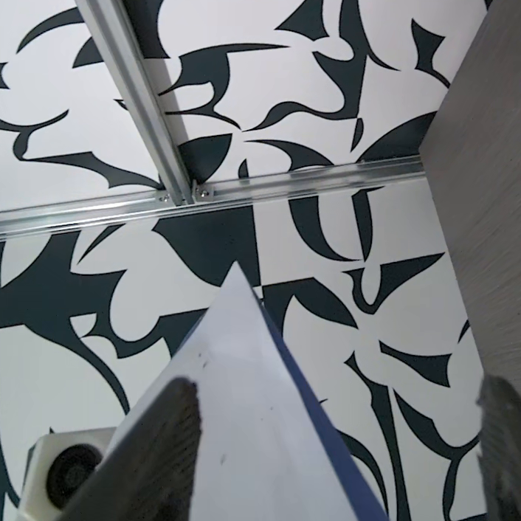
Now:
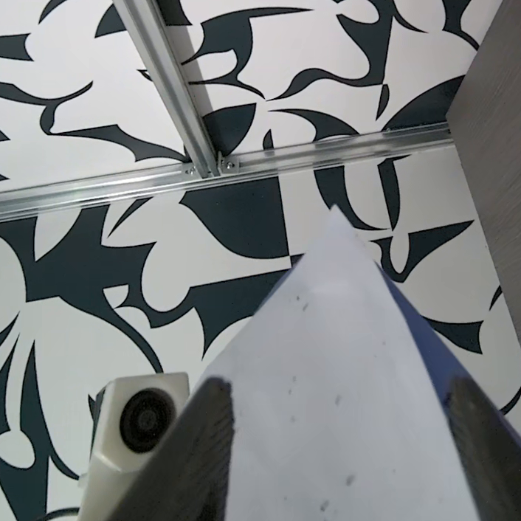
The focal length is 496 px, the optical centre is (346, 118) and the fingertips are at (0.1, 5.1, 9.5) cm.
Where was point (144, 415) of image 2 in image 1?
[72, 470]
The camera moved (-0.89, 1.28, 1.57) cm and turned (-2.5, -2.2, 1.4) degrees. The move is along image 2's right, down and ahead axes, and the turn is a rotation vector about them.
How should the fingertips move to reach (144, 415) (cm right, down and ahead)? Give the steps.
In image 1: (72, 470)
Lens distortion: small, but non-square pixels can throw off triangulation
Estimated depth ≈ 19.9 cm
Right of the camera ≈ -8.1 cm
Down from the camera ≈ 11.1 cm
From the fingertips = (right, down, depth) − fingertips = (-8.1, 11.1, 19.9) − (0.1, 5.1, 9.5) = (-8.2, 6.0, 10.4) cm
Would closing now pinch that exact spot? no
